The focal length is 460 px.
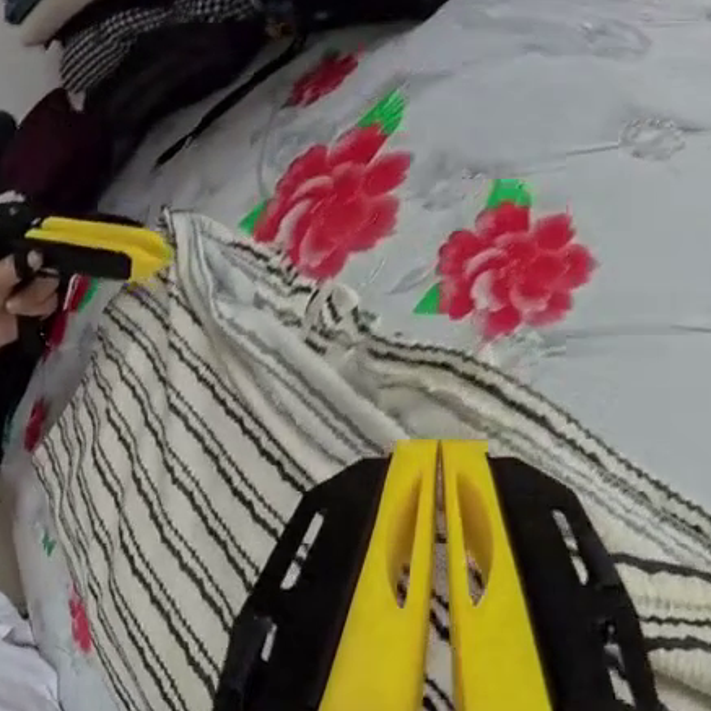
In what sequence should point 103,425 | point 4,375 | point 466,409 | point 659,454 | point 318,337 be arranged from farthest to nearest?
point 4,375, point 103,425, point 318,337, point 466,409, point 659,454

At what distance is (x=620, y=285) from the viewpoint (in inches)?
8.77

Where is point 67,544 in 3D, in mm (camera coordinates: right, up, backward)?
(-361, -209, -473)

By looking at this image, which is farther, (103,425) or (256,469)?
(103,425)

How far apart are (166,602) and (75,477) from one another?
0.273 m

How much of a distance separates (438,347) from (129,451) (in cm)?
32.4

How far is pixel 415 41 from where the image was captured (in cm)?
44.3

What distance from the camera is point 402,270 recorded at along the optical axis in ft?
1.033

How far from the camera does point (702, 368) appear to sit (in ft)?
0.594

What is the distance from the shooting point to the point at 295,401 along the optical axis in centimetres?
31.3

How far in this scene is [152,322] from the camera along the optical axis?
469 millimetres

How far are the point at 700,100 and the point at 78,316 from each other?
2.792 ft

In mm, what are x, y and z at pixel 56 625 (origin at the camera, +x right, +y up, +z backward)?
(-397, -315, -452)

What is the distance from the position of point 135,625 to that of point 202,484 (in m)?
0.154

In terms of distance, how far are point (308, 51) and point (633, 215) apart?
1.778ft

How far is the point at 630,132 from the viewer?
0.841ft

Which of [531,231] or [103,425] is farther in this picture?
[103,425]

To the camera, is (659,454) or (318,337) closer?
(659,454)

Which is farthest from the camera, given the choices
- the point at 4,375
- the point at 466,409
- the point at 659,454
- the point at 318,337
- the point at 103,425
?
the point at 4,375

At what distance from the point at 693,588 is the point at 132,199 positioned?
900 mm

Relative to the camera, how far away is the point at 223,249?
0.439m

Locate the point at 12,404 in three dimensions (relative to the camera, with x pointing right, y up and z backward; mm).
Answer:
(-725, -64, -826)

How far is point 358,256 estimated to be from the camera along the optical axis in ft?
1.138
